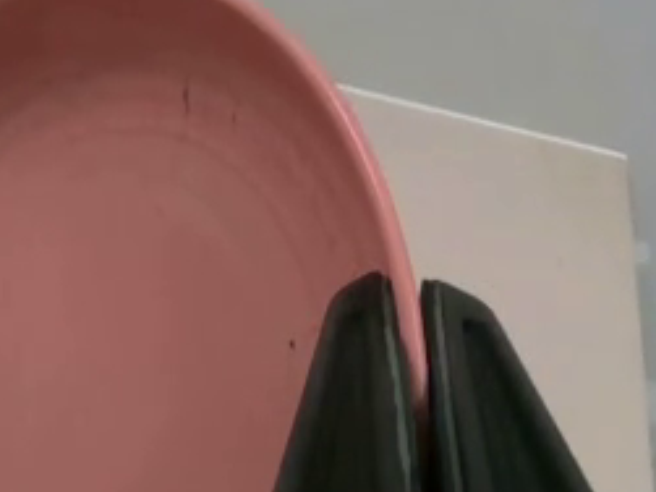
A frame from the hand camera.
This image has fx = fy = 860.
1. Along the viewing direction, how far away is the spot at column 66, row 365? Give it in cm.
16.9
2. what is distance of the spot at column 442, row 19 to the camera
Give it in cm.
77.4
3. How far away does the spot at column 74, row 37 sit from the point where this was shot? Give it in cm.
16.8
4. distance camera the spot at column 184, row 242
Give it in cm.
15.9
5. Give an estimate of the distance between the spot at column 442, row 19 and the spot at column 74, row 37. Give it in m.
0.644
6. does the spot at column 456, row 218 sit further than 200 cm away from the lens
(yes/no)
no
